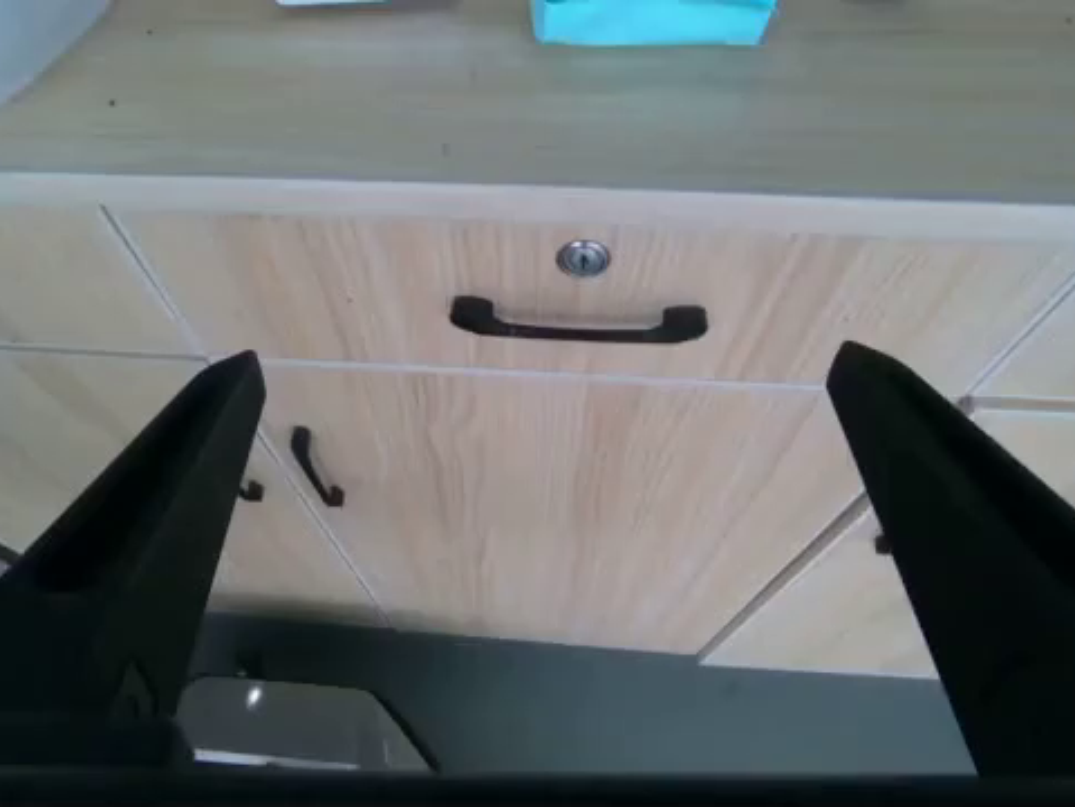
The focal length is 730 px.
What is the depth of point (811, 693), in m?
1.06
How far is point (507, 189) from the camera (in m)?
0.30
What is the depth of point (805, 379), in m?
0.40
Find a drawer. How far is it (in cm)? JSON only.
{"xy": [292, 288], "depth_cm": 36.8}
